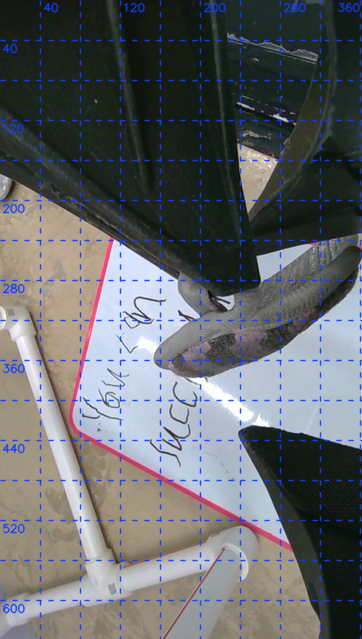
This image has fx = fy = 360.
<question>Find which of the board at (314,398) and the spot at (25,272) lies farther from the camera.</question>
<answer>The spot at (25,272).</answer>
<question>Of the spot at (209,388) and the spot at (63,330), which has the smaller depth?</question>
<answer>The spot at (209,388).</answer>
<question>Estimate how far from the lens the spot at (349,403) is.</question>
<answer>33 cm.</answer>
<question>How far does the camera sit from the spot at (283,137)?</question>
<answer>37 cm.</answer>
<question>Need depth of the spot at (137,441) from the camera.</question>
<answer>43 cm.</answer>
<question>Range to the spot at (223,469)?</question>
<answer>38 cm.</answer>
